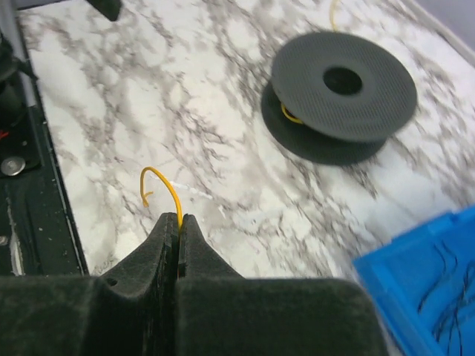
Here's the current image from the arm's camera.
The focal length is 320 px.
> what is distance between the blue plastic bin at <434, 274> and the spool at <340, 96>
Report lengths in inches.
My estimate is 10 inches.
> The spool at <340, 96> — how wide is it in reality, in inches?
About 7 inches across.
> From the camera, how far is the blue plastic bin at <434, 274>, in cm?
About 38 centimeters.
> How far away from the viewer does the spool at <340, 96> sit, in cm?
The camera is 42 centimeters from the spool at <340, 96>.
